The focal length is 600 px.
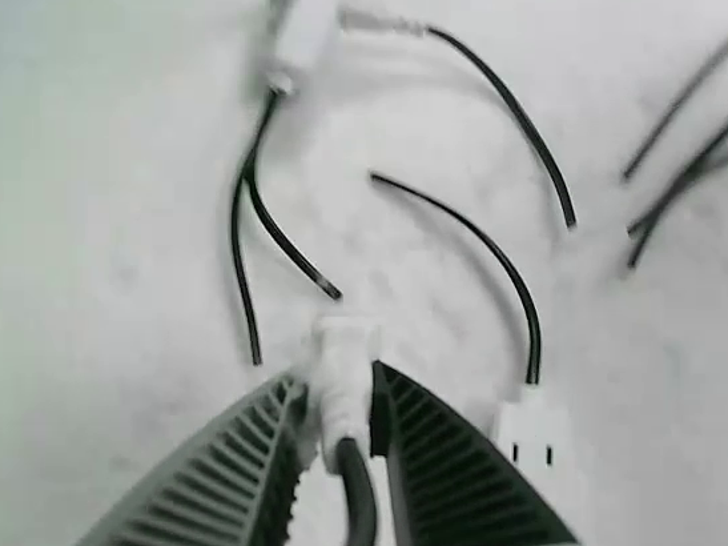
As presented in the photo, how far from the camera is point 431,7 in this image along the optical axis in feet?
0.884

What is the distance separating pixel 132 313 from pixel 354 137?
0.417ft

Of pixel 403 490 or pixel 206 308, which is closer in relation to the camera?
pixel 403 490

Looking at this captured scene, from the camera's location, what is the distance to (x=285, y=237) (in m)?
0.253

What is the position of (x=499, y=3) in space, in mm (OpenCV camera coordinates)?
(60, -119, 266)

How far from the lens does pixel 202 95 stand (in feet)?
0.951

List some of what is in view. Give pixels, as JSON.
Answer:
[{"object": "thin black wire", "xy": [485, 232]}]

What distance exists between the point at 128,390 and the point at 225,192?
0.321ft

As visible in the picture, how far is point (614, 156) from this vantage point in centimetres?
24.6

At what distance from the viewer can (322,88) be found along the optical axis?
267 mm

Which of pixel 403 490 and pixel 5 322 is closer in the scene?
pixel 403 490

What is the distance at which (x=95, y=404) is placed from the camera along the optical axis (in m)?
0.266

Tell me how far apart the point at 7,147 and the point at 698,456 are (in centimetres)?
33.3

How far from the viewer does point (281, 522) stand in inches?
3.83

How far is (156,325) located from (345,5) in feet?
0.551

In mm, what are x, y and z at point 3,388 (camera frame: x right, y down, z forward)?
(-163, 52, 273)

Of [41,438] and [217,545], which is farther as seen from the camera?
[41,438]

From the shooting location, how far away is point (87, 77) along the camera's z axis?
29.9cm
